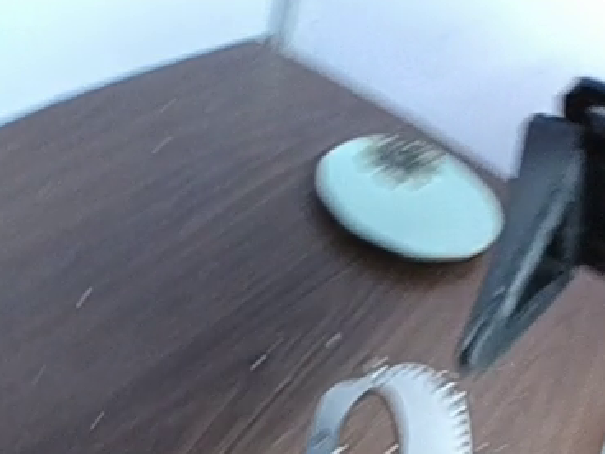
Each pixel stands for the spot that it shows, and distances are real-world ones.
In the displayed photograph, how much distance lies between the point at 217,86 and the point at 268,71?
0.308ft

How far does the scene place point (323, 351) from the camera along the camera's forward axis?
1.412 feet

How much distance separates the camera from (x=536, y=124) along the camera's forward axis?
165 millimetres

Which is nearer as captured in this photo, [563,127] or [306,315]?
[563,127]

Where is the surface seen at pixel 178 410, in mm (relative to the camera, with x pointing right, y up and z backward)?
(-88, -127, -365)

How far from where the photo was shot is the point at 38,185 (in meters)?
0.508

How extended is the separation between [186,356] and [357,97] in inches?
19.20

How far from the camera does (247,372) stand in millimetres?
401

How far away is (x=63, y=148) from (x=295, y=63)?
389 millimetres

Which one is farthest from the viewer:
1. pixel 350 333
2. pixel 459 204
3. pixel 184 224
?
pixel 459 204

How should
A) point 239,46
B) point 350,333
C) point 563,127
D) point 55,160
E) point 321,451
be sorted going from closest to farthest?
point 563,127 → point 321,451 → point 350,333 → point 55,160 → point 239,46

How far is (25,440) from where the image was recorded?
32.2 cm

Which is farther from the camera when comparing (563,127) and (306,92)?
(306,92)

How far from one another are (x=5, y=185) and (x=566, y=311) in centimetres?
58.5

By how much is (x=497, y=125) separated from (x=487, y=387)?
0.431m

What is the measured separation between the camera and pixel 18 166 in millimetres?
523

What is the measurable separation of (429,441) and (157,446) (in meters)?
0.198

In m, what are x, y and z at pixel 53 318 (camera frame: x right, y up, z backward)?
(-0.195, -0.068, -0.399)

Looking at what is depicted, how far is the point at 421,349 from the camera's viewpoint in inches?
17.72

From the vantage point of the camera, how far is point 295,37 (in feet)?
2.958

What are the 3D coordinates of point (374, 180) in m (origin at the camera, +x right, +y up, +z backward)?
(0.079, 0.052, -0.607)

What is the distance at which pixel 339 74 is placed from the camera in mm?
883

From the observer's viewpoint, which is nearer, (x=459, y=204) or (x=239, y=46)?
(x=459, y=204)
